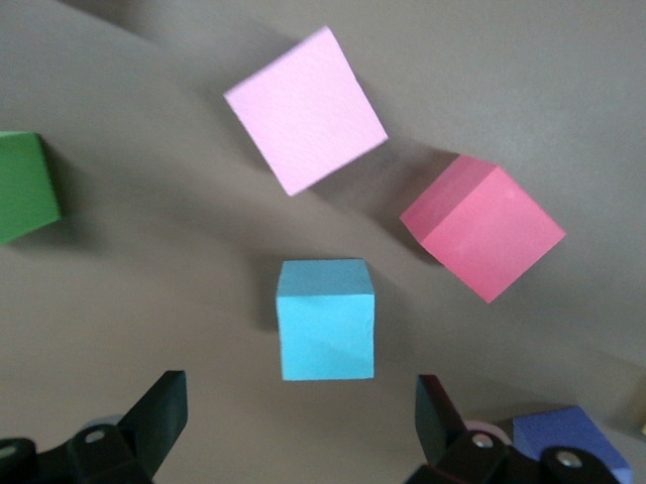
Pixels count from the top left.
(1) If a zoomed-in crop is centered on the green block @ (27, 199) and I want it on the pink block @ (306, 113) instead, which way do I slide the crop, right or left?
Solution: right
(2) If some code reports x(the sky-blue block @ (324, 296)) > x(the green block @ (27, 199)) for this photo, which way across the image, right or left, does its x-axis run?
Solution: right
